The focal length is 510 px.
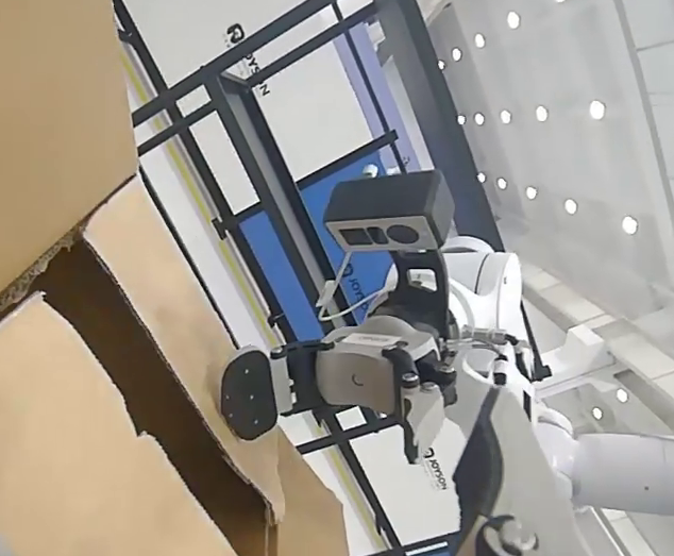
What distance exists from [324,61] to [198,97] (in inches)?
27.90

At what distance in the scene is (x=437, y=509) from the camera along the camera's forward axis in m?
3.532

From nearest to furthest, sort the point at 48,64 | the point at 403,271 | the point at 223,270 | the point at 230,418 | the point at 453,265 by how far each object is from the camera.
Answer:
the point at 48,64 → the point at 230,418 → the point at 403,271 → the point at 453,265 → the point at 223,270

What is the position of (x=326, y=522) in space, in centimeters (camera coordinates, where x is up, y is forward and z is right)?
(-20.3, 40.6, -0.5)

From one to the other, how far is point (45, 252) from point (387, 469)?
3543 mm

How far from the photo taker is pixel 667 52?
16.696 ft

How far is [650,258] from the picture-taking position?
5892 mm

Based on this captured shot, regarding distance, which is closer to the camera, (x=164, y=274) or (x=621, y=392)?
(x=164, y=274)

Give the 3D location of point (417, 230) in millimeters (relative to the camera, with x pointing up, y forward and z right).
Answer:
(25, 297, 42)

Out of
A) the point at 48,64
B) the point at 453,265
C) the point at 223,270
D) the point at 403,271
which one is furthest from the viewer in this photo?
the point at 223,270

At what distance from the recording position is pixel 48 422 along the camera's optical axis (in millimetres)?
151

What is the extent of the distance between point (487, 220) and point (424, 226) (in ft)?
2.427

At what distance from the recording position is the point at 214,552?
0.214 metres

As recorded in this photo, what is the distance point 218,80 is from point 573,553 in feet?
3.147

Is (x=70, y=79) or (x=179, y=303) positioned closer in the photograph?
(x=70, y=79)

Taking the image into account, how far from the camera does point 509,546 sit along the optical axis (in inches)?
3.16

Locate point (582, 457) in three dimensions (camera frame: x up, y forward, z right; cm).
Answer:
(-19.4, 57.4, 26.5)

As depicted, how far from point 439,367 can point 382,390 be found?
0.119ft

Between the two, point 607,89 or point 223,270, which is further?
point 607,89

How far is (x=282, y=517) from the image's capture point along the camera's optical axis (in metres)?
0.335

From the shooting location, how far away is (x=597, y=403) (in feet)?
19.121

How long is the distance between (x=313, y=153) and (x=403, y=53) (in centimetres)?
202.8

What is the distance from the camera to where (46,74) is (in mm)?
198
